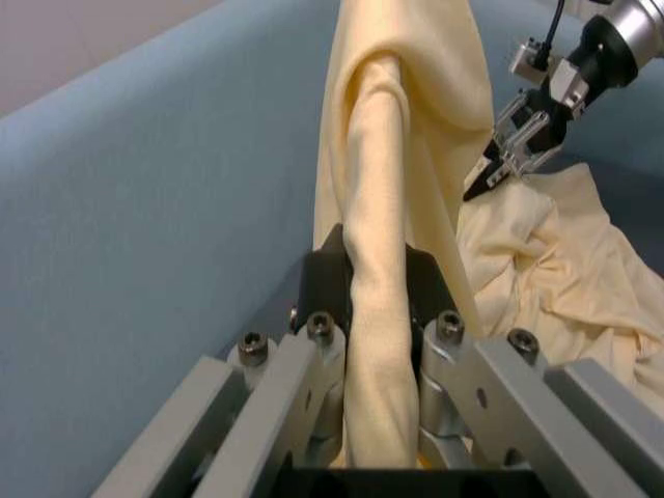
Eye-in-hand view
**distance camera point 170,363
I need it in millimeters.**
approximately 587 millimeters

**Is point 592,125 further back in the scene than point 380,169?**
yes

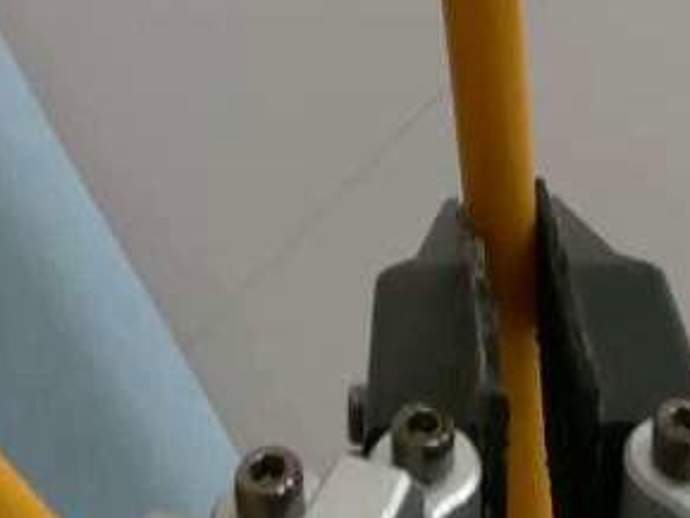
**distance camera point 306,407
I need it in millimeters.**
approximately 613 millimeters

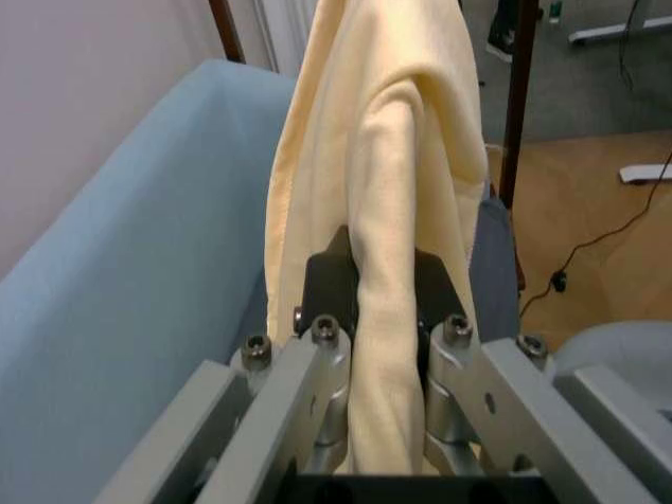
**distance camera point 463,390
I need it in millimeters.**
approximately 89 millimeters

